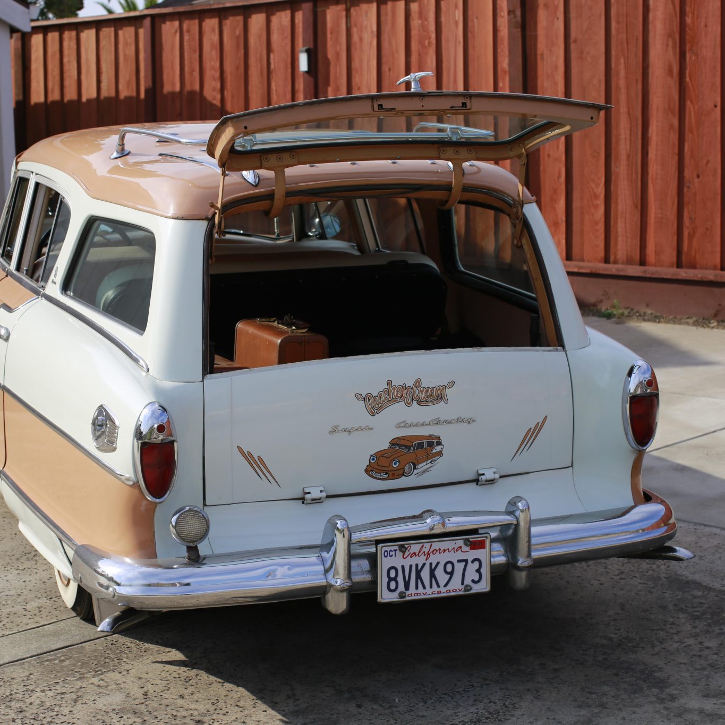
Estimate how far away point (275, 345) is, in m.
3.850
